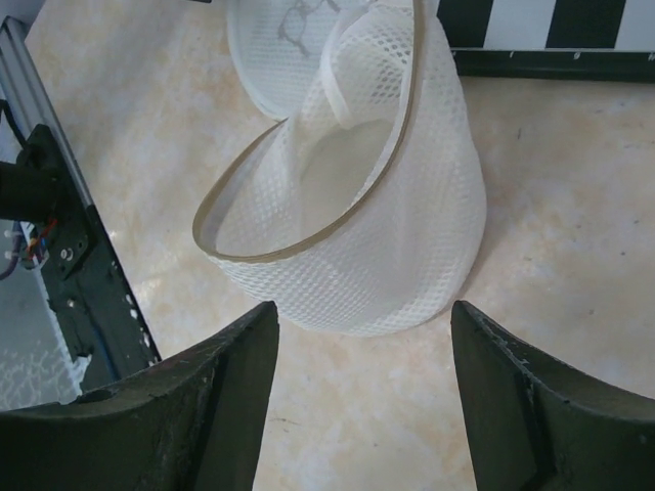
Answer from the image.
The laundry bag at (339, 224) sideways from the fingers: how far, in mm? Something like 10 mm to the left.
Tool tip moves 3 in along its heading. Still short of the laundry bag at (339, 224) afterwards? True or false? False
